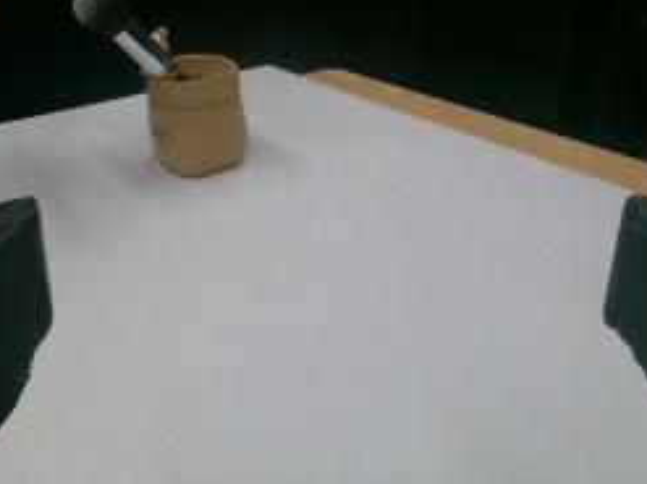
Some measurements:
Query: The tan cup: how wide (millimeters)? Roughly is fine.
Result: approx. 70 millimetres
